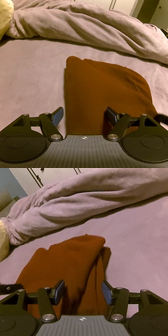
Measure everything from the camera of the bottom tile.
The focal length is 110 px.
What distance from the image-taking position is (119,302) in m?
0.071

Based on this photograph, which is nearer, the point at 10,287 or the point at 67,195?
the point at 10,287

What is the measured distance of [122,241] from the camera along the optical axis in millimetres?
271

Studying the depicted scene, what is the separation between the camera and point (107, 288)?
10.3 cm

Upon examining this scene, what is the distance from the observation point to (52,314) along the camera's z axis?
0.190 ft

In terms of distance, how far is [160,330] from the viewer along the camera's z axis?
0.037 metres

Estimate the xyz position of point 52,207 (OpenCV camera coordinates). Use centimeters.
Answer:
(-13.5, -19.2, 46.8)

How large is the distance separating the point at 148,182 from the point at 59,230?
1.305 feet

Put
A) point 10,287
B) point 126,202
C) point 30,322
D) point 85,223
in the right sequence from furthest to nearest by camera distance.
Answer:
1. point 85,223
2. point 126,202
3. point 10,287
4. point 30,322

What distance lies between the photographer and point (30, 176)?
6.095 feet

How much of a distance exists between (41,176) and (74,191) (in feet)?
6.886

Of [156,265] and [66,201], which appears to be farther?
[66,201]

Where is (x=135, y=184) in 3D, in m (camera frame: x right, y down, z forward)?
(0.163, -0.212, 0.298)

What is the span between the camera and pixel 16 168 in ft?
5.467

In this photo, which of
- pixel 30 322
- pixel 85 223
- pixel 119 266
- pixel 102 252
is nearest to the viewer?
pixel 30 322

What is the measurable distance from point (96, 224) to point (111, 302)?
31.6cm

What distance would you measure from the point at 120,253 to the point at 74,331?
0.222m

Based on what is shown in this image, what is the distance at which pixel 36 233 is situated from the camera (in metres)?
0.542

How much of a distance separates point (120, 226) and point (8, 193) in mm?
2007

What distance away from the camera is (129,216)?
0.320 metres

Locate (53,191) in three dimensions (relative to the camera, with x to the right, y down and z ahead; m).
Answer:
(-0.141, -0.283, 0.479)

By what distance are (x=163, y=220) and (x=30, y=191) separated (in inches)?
104.25
